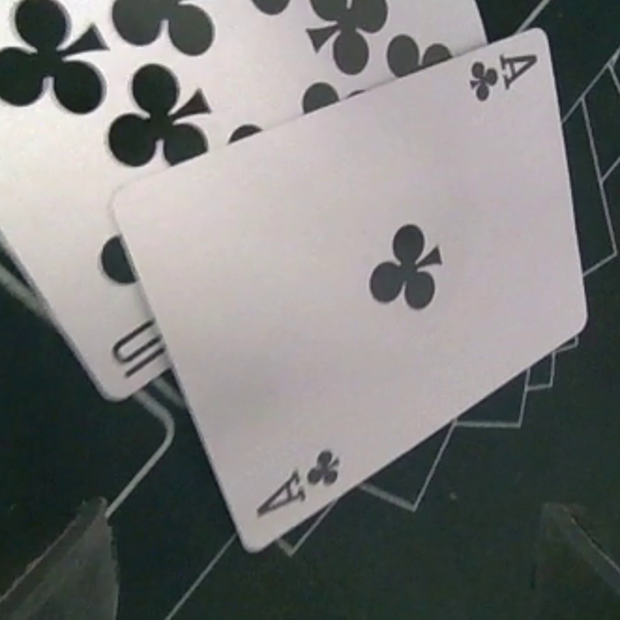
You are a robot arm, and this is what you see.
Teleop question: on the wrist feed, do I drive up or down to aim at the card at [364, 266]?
up
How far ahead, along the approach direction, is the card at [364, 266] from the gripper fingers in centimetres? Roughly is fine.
4 cm
